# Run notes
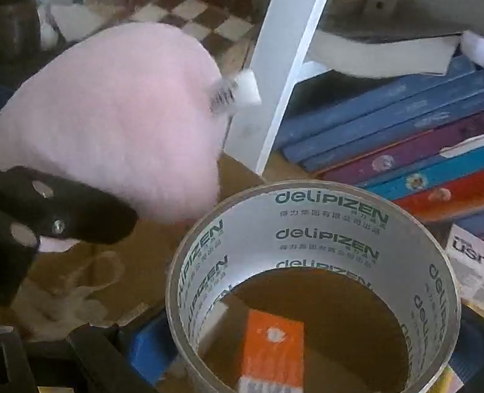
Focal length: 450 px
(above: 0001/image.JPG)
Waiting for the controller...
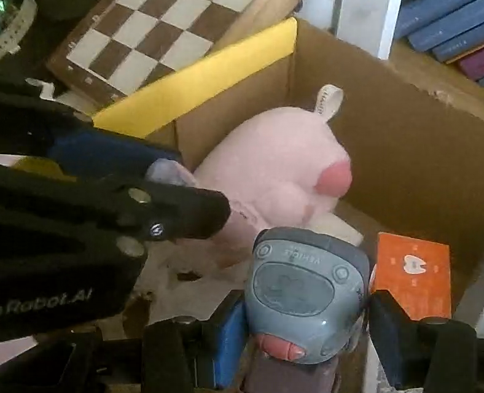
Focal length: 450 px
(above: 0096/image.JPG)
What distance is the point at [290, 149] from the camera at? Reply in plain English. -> The depth is 0.234 meters.
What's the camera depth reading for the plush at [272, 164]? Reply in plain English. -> 0.234 meters, roughly.
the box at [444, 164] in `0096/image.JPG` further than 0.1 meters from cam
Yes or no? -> yes
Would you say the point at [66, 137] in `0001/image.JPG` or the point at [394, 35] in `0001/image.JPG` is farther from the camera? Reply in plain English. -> The point at [394, 35] in `0001/image.JPG` is farther.
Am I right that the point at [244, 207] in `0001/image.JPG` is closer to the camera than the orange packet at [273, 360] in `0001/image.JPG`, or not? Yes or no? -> yes
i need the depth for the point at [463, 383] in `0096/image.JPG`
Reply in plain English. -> Roughly 0.065 meters.
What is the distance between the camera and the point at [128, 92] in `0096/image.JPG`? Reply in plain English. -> The depth is 0.320 meters.
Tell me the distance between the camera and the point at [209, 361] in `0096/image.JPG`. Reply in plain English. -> That's 0.097 meters.
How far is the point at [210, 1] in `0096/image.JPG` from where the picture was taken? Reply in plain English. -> The point at [210, 1] in `0096/image.JPG` sits about 0.327 meters away.
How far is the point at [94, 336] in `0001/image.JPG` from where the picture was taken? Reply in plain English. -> It's 0.089 meters away.
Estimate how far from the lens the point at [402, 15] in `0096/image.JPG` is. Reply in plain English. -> Maybe 0.375 meters.
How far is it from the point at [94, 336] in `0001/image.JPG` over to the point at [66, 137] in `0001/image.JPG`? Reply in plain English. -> Around 0.072 meters.
